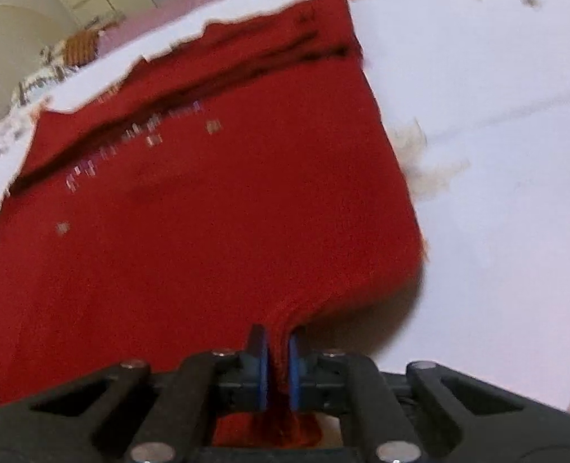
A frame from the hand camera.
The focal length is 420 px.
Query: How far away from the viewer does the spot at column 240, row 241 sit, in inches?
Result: ~9.6 in.
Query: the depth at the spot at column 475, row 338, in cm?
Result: ~16.4 cm.
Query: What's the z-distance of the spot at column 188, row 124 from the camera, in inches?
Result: ~14.1 in.
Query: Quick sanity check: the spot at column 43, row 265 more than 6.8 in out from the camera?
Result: Yes.
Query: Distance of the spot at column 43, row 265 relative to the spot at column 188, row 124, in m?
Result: ~0.179 m.
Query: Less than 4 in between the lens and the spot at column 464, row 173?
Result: No.
